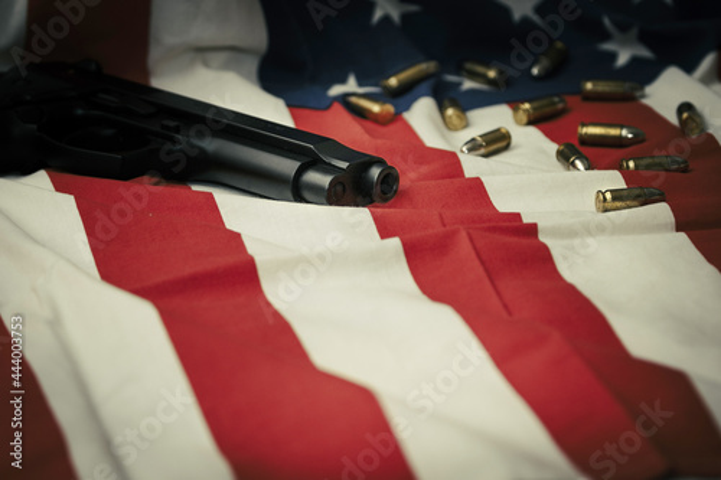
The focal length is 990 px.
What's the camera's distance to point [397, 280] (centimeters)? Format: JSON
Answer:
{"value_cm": 35.2}
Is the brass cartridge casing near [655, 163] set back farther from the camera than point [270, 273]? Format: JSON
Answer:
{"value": true}
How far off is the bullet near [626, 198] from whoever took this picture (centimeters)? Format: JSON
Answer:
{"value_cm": 39.0}
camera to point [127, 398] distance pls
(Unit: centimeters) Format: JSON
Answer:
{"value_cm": 31.4}
